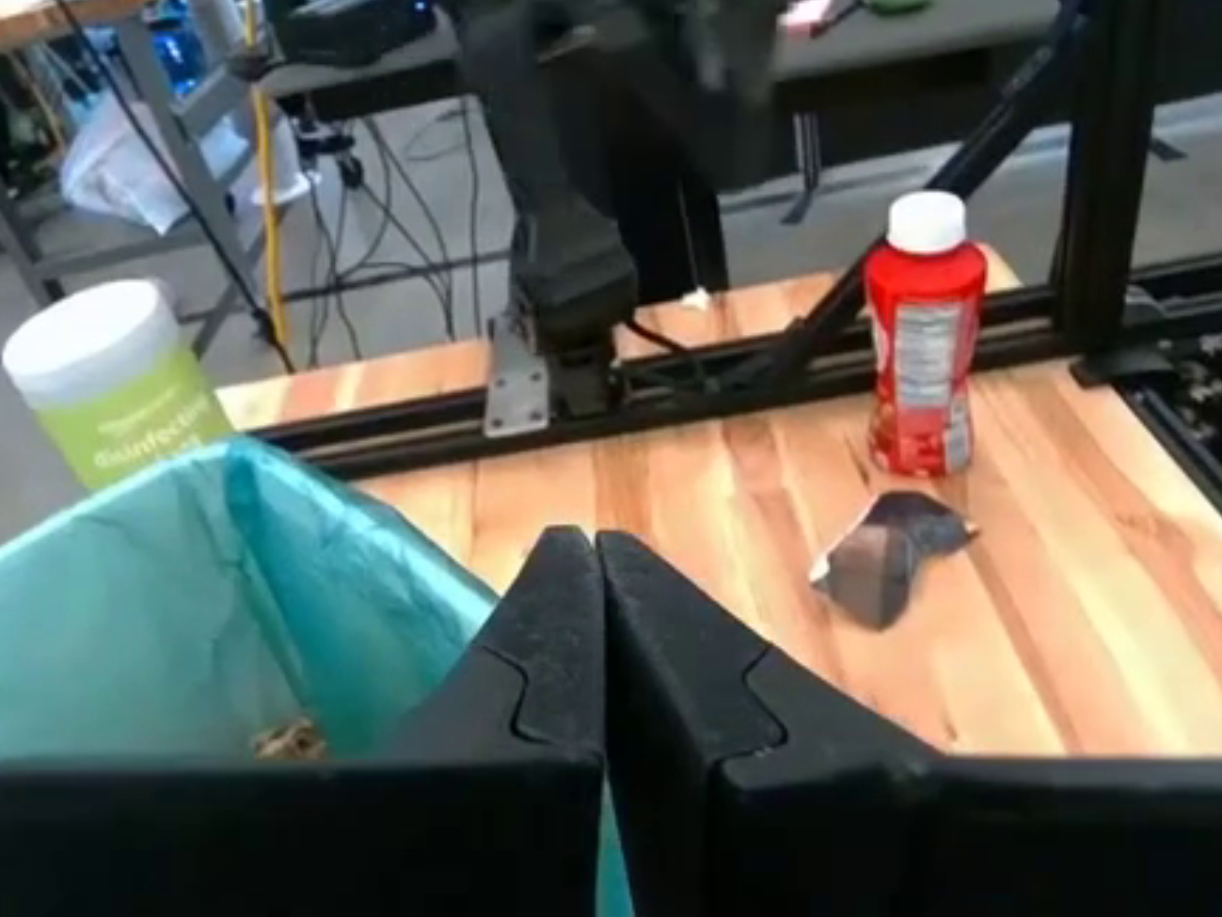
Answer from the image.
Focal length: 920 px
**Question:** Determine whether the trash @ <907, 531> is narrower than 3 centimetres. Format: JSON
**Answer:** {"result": false}

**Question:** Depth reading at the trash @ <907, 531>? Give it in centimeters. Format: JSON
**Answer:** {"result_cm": 55.1}

